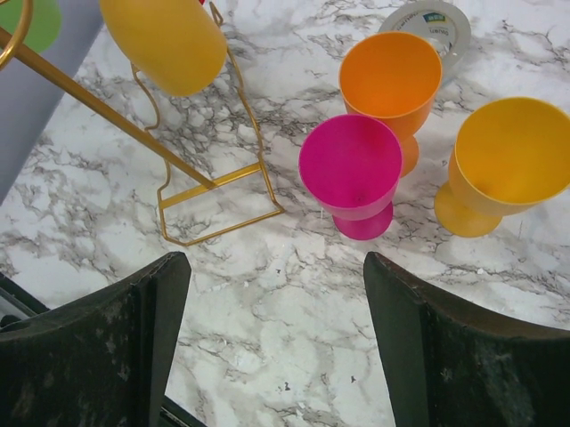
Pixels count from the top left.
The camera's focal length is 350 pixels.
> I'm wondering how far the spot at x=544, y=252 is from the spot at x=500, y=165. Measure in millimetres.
128mm.
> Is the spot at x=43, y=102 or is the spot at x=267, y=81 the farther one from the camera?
The spot at x=43, y=102.
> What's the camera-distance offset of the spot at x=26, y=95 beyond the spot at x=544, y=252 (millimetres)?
244mm.
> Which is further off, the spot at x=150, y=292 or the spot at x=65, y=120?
The spot at x=65, y=120.
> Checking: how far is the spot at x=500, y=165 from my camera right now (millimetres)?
323mm.
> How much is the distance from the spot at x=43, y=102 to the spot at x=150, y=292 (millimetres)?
719mm.
